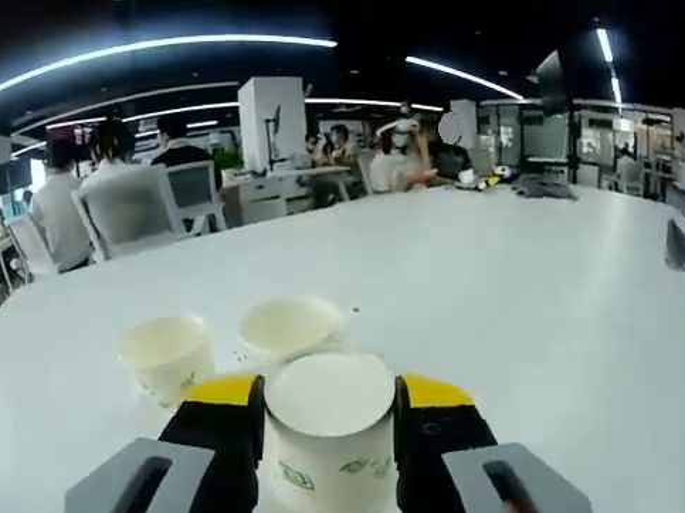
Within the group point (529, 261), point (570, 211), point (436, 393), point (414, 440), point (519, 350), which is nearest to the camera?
point (414, 440)

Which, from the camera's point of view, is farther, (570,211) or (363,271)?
(570,211)

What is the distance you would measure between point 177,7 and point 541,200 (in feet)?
11.503

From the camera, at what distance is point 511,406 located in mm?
197

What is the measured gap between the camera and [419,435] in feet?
0.243

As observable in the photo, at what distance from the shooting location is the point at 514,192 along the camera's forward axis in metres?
1.082

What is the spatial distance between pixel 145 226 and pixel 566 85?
7.477 feet

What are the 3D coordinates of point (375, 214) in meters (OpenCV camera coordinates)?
(0.093, -0.119, 0.848)

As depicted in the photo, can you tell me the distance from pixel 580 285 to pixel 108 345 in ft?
2.218

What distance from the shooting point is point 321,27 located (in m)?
2.999

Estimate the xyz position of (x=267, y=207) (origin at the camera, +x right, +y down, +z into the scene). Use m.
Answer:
(-0.653, -0.421, 2.528)

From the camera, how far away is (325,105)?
4971mm

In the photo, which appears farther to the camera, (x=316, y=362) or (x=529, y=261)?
(x=529, y=261)

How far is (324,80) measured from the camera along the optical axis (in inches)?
190.24

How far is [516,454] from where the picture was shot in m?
0.057

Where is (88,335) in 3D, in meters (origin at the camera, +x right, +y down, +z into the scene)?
(-0.371, 0.123, 0.313)

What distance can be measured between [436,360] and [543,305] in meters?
0.184

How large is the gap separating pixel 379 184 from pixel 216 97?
4989 millimetres

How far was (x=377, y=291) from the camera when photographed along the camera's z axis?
1.372 feet

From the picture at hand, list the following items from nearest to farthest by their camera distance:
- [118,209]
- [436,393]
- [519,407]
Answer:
[436,393]
[519,407]
[118,209]

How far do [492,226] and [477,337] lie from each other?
46.5cm

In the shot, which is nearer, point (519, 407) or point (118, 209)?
point (519, 407)

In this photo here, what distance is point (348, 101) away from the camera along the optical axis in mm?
4933
